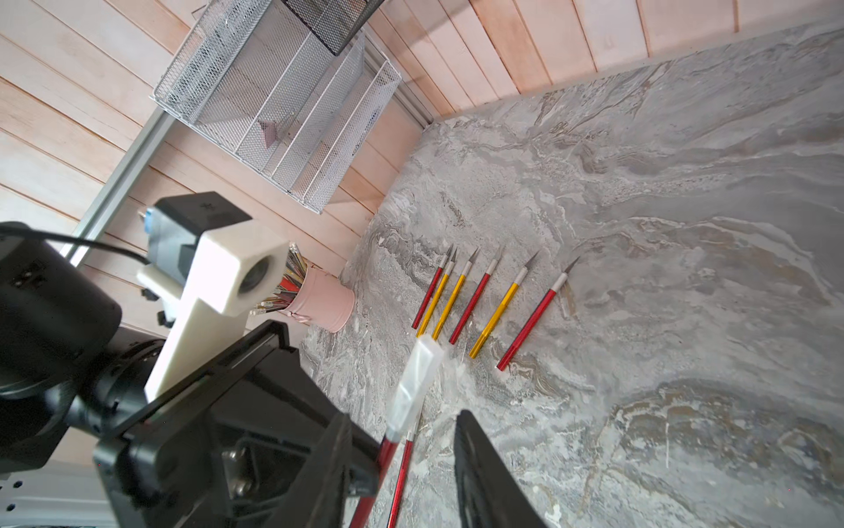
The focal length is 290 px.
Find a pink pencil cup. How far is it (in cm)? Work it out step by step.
Location: (323, 303)
Endpoints: (300, 289), (349, 316)
Size in the image = √((349 - 300)² + (316 - 289)²) = 56 px
Physical size ≈ 11.1 cm
Distance from the camera = focal length · physical size / size in the image = 290 · 11.1 / 56 = 57.5 cm
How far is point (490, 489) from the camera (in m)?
0.066
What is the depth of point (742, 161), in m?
0.242
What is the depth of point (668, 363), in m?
0.220
